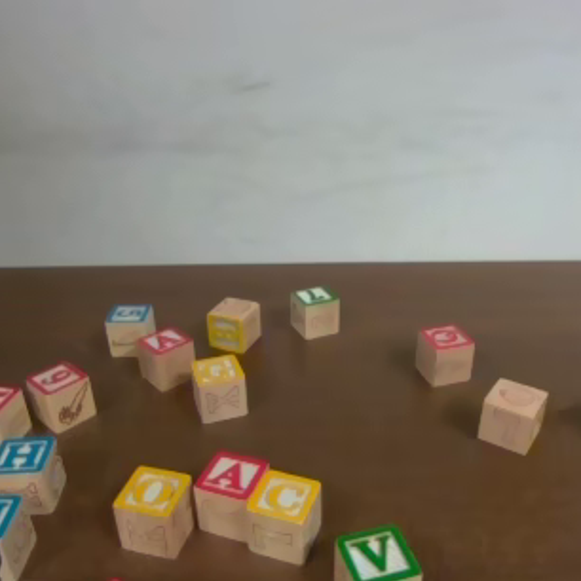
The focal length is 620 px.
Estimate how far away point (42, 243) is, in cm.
62.4
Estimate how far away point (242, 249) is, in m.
0.623
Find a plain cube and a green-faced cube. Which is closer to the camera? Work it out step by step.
Plain cube: at (513, 407), depth ~ 36.3 cm
Green-faced cube: at (378, 572), depth ~ 26.3 cm
Comparison: 26.3 < 36.3
Answer: green-faced cube
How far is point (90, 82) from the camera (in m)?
0.545
